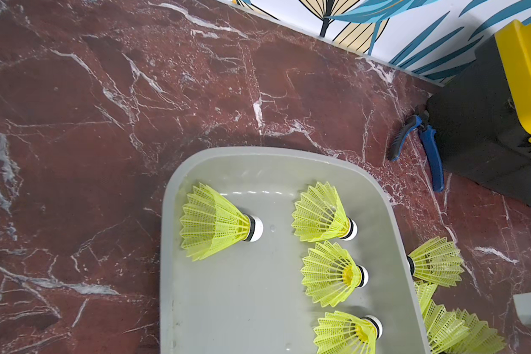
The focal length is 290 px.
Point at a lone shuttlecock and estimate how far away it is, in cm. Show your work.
Pixel: (215, 223)
Opposite edges: (193, 260), (231, 203)
Apparent span = √((231 - 193)² + (260 - 203)²) = 69 px
Real span ≈ 5.9 cm
Depth = focal length · real span / apparent span = 290 · 5.9 / 69 = 24.8 cm
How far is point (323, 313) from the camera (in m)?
0.320
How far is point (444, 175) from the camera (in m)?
0.508
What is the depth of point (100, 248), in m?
0.251
